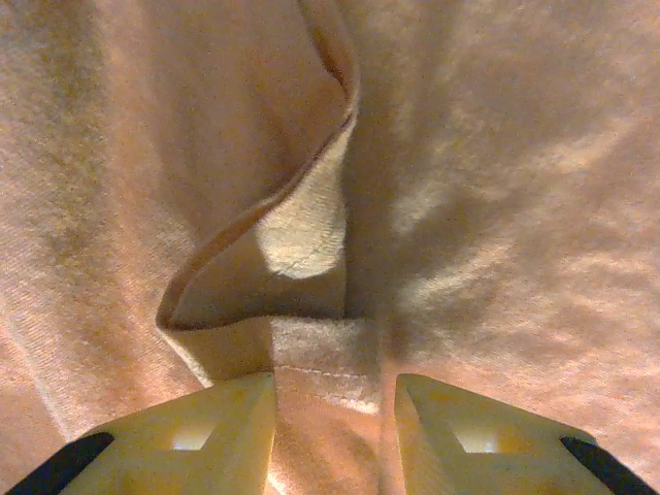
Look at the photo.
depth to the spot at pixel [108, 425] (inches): 2.6
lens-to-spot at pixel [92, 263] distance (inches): 3.7
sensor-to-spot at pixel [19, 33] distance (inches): 3.1
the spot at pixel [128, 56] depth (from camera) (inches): 3.2
